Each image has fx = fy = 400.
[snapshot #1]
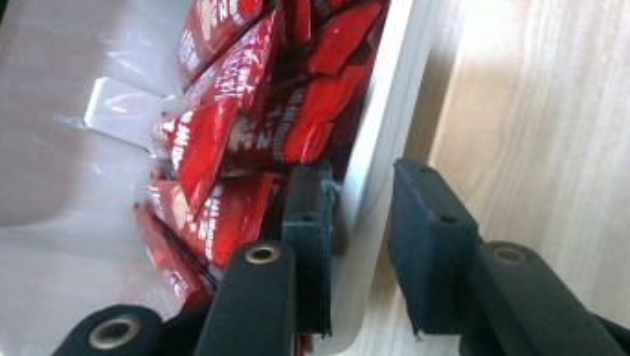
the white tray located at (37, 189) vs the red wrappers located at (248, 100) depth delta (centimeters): 8
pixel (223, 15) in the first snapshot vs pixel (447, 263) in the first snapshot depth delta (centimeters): 3
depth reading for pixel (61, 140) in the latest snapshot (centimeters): 18
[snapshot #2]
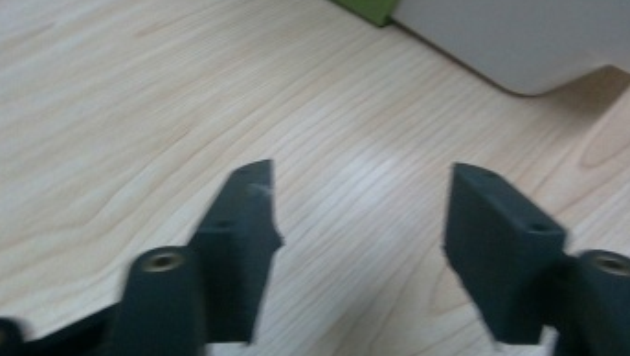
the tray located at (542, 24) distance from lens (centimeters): 15
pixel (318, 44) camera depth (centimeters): 22
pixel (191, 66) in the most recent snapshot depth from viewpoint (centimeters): 22
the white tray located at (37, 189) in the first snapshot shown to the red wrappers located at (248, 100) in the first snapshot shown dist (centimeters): 13
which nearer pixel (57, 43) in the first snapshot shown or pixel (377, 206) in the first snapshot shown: pixel (377, 206) in the first snapshot shown
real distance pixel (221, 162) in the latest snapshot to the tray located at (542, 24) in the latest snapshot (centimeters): 14
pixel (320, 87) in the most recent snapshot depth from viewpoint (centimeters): 20
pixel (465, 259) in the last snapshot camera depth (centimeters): 9
